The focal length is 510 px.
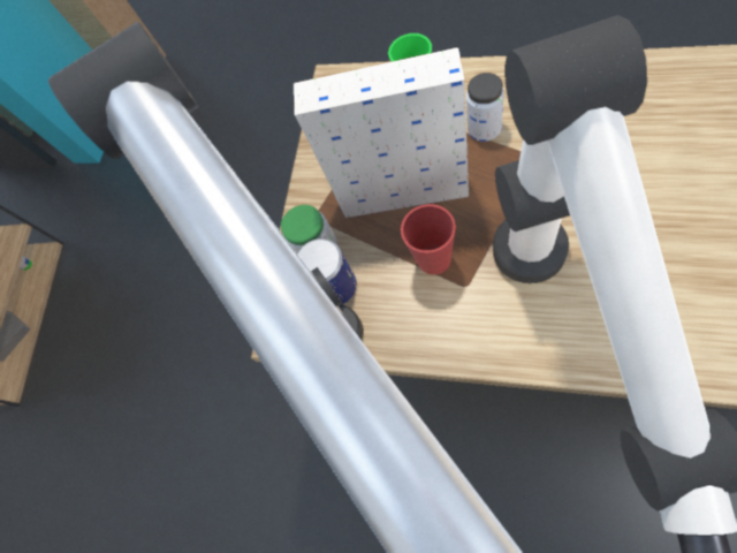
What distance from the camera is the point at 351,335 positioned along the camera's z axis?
0.787 ft

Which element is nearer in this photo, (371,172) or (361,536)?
(371,172)

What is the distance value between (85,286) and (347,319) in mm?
1441

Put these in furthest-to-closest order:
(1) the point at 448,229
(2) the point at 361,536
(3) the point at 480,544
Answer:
(2) the point at 361,536, (1) the point at 448,229, (3) the point at 480,544

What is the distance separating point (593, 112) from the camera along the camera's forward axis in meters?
0.435

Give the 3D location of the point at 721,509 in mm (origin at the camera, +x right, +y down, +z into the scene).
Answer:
(353, 233, 508)

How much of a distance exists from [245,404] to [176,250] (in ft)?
2.081

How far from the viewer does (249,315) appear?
24.1 centimetres

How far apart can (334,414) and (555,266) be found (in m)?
0.622

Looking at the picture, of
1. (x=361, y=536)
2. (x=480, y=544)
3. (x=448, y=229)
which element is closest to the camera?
(x=480, y=544)

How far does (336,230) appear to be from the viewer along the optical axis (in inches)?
35.39

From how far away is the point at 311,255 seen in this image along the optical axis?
0.763 meters

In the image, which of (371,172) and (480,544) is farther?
(371,172)

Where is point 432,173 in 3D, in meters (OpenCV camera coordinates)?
(0.100, -0.162, 0.799)

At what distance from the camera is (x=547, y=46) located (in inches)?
16.88

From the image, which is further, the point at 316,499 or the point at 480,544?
the point at 316,499

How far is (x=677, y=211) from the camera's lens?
31.09 inches

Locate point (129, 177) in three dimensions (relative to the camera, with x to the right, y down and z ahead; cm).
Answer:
(-93.6, -38.5, 199.0)

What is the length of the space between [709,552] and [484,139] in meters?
0.661

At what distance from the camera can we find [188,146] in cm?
28.0

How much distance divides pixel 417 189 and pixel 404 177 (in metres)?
0.042

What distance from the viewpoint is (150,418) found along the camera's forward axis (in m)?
1.586

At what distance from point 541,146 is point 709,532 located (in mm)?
416
